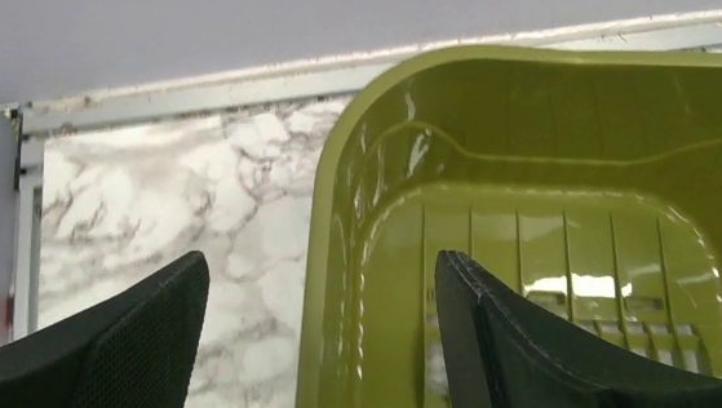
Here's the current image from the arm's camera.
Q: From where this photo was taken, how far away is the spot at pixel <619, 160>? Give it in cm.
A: 35.2
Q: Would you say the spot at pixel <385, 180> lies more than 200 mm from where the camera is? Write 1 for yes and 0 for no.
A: 1
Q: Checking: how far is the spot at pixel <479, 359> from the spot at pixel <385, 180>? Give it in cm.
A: 24.6
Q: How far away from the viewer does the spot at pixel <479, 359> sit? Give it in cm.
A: 10.4
